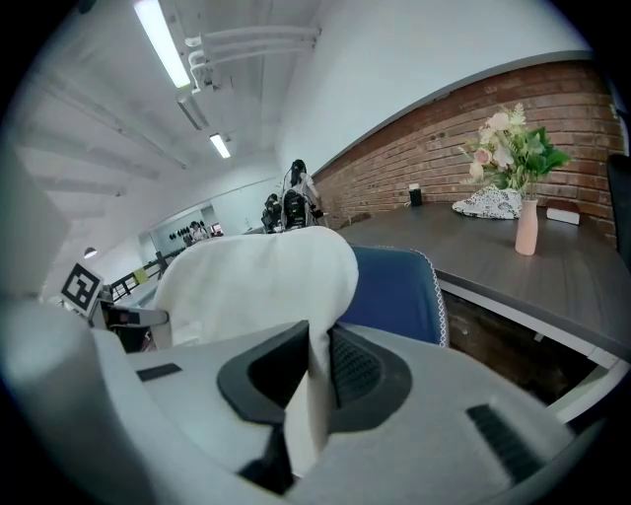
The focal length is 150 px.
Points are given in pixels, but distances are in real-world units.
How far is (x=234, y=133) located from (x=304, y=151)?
6.932 ft

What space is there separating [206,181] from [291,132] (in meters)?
3.291

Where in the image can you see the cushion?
[256, 281]

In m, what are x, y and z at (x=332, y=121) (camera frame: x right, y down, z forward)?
(0.191, -1.390, 1.356)

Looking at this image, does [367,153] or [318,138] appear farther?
[318,138]

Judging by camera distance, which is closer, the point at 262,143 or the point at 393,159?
the point at 393,159

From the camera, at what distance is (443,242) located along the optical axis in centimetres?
39.4

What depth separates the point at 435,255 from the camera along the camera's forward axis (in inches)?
13.72

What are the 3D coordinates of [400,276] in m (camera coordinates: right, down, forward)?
(0.190, 0.064, 0.304)

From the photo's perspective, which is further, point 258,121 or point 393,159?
point 258,121

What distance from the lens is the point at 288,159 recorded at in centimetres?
330.4

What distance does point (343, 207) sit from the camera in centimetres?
218.8

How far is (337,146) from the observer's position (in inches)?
59.18

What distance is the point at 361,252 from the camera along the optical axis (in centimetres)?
40.0

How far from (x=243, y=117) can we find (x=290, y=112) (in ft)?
3.608

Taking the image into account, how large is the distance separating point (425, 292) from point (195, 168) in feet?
19.361

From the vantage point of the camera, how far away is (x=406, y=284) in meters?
0.292

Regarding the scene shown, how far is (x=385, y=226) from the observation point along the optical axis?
2.407 feet
